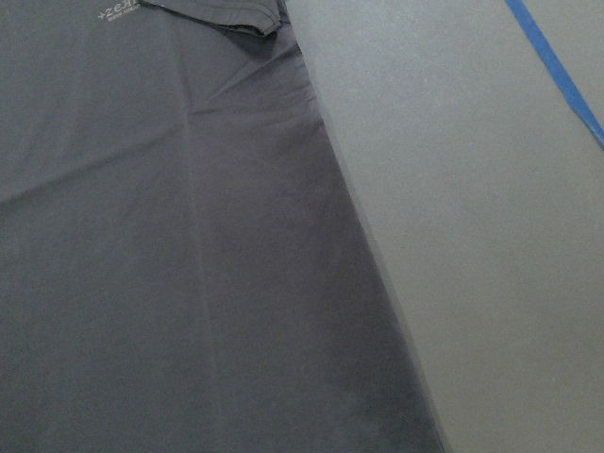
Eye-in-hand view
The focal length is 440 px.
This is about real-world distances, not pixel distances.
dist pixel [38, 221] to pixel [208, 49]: 21.0 cm
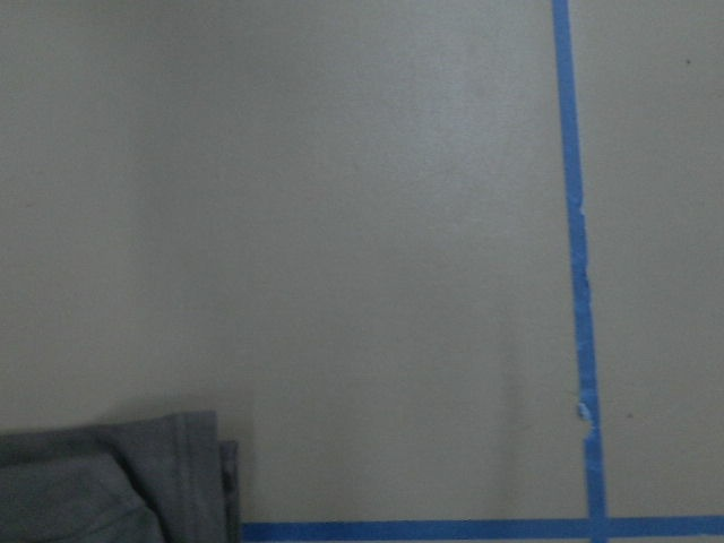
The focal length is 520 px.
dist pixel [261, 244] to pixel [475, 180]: 13.3 cm
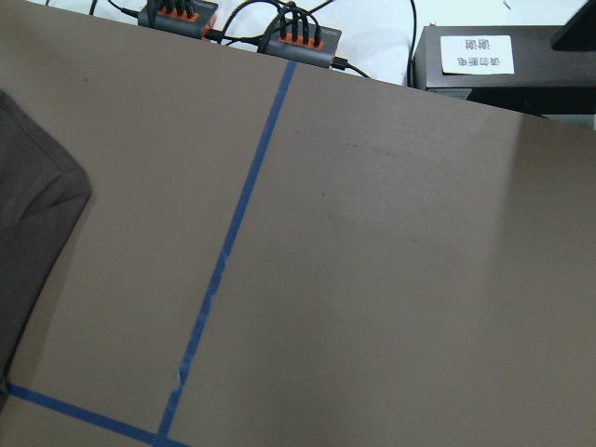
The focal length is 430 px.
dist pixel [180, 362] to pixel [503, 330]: 30.1 cm
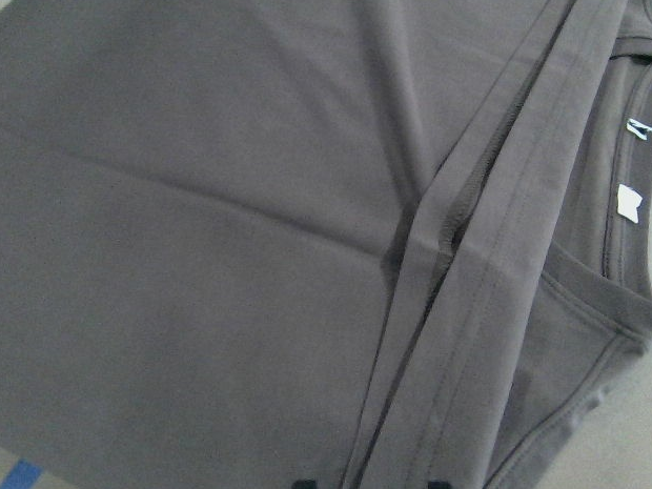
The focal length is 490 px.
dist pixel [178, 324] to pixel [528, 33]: 26.4 cm
